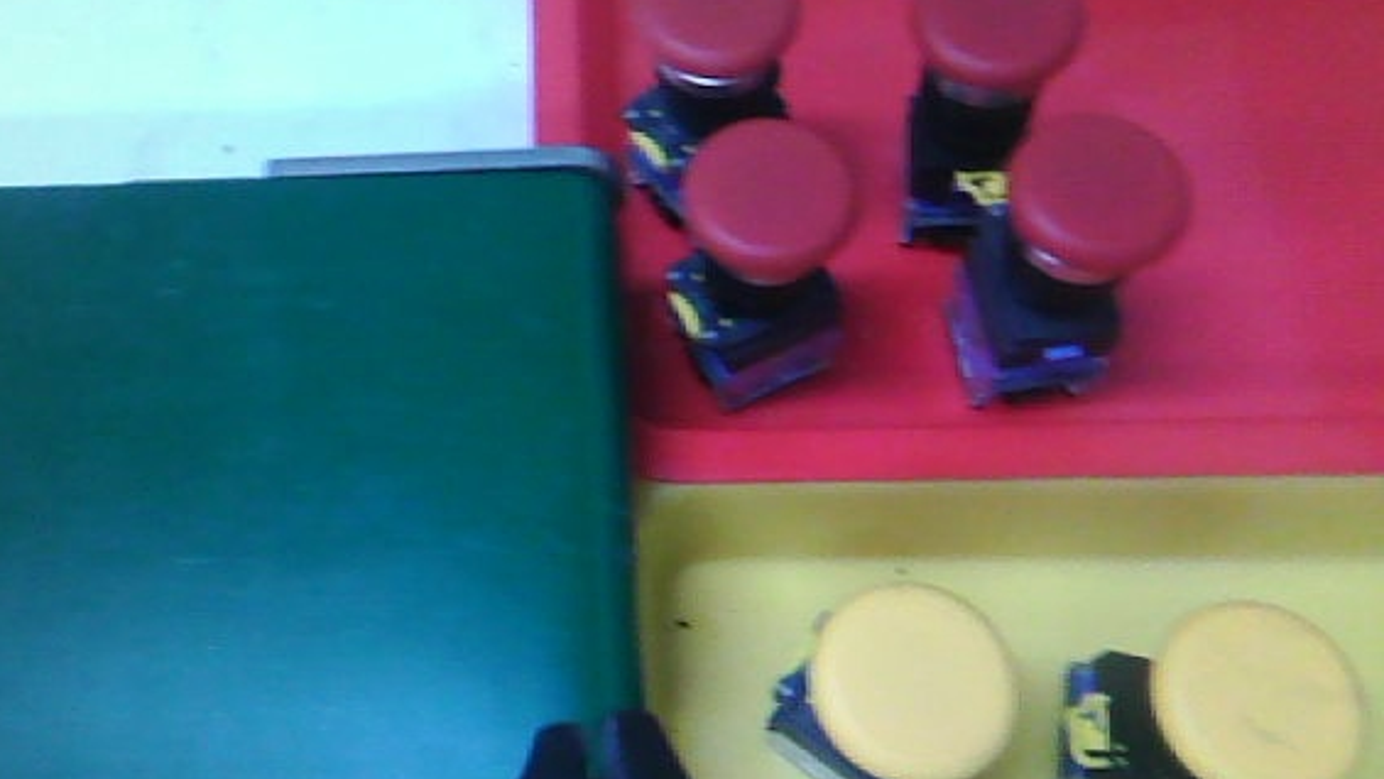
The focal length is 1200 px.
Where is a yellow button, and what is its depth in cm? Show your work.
Pixel: (912, 672)
Edge pixels: (837, 609), (988, 760)
Size in pixels = sqrt((988 - 837)^2 + (760 - 609)^2) = 214 px
Physical size: about 3.8 cm
Distance = focal length * physical size / size in pixels = 1200 * 3.8 / 214 = 21.3 cm
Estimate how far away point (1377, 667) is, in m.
0.30
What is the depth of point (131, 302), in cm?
26.6
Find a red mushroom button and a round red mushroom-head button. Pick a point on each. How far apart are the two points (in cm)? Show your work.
Red mushroom button: at (716, 11), depth: about 27.9 cm
Round red mushroom-head button: at (765, 189), depth: about 26.1 cm
Gap in the image plane: about 4.6 cm
Depth gap = 27.9 - 26.1 = 1.8 cm
Total distance = sqrt(gap in the image plane^2 + depth gap^2) = sqrt(4.6^2 + 1.8^2) = 4.9 cm
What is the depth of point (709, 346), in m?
0.30
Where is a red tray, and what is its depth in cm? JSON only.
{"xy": [1233, 37], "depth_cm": 36.2}
